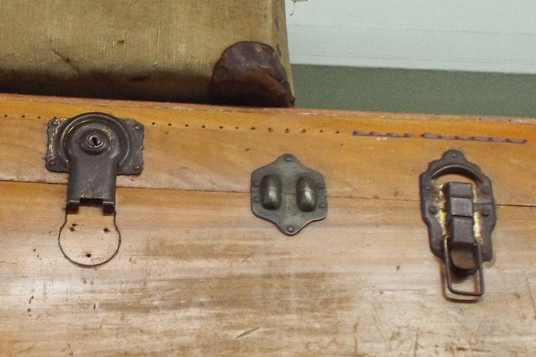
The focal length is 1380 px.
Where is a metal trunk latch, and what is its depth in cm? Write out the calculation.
Pixel: (92, 179)
Edges: (86, 265), (97, 112)
Size in pixels = √((97 - 86)² + (265 - 112)²) = 153 px
True size ≈ 13.6 cm
Distance from the camera = focal length × true size / size in pixels = 1380 × 13.6 / 153 = 122.7 cm
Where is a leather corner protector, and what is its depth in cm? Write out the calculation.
Pixel: (250, 76)
Edges: (213, 70), (292, 87)
Size in pixels = √((292 - 213)² + (87 - 70)²) = 81 px
True size ≈ 7.4 cm
Distance from the camera = focal length × true size / size in pixels = 1380 × 7.4 / 81 = 126.1 cm
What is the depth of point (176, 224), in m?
1.21
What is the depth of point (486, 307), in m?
1.18
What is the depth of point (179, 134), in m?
1.25
